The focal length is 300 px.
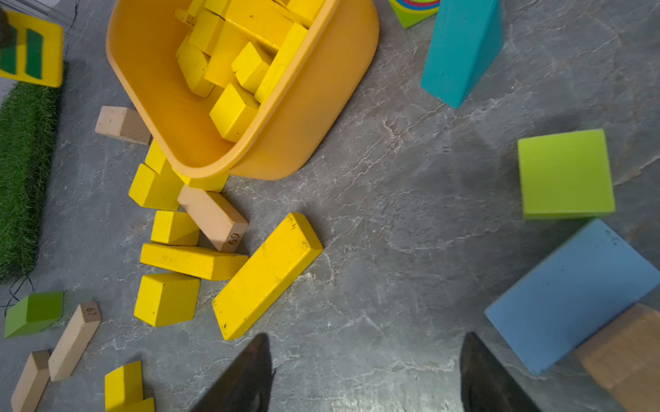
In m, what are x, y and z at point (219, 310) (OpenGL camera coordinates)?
(-0.076, -0.067, -0.228)

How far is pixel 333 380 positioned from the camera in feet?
0.612

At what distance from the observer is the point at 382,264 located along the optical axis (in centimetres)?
17.7

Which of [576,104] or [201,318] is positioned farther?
[201,318]

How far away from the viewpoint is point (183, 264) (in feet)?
0.765

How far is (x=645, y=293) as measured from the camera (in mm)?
102

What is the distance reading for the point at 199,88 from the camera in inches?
11.17

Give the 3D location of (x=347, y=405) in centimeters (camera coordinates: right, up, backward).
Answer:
(1.1, -10.5, -17.9)

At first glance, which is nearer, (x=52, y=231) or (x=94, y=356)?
(x=94, y=356)

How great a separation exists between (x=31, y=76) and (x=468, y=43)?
0.673ft

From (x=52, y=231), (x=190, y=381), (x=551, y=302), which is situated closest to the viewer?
(x=551, y=302)

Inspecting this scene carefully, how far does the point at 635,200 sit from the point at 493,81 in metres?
0.083

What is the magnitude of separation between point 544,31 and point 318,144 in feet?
0.483

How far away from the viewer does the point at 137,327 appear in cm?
30.8

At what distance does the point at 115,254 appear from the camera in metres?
0.350

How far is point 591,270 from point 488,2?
0.380 ft

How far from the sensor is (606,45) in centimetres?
12.6

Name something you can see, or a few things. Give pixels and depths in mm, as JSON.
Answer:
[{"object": "light-blue rectangular block", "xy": [574, 294], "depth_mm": 113}, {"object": "lime-green cube", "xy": [564, 173], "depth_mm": 107}, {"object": "bare grey stone-patterned floor", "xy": [396, 222], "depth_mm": 176}, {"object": "plain tan wooden bar", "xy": [213, 218], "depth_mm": 246}]
